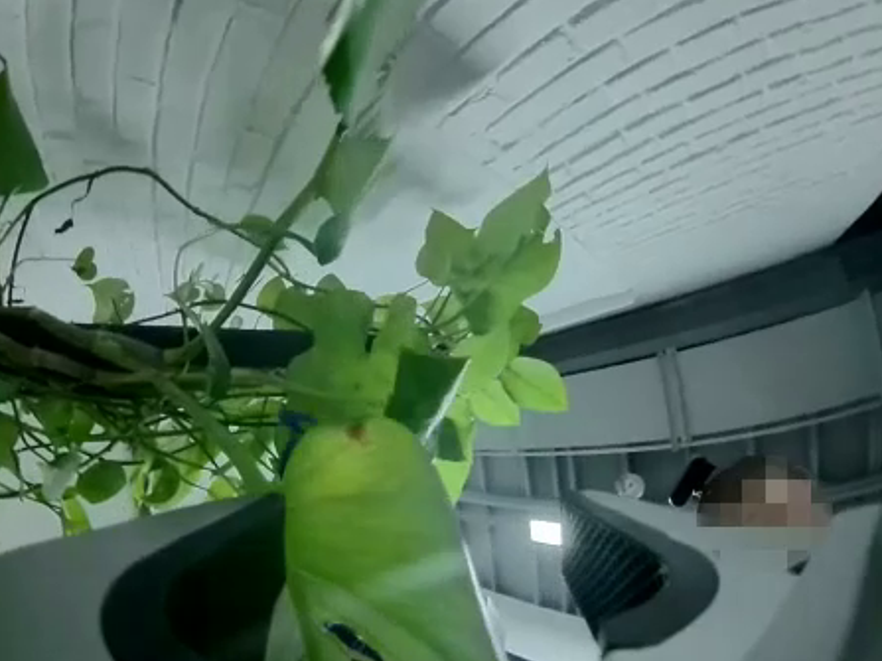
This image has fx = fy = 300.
How wide does the broad leaf at (531, 381) measure?
A. 14.0 cm B. 22.4 cm C. 35.9 cm D. 8.7 cm
A. 14.0 cm
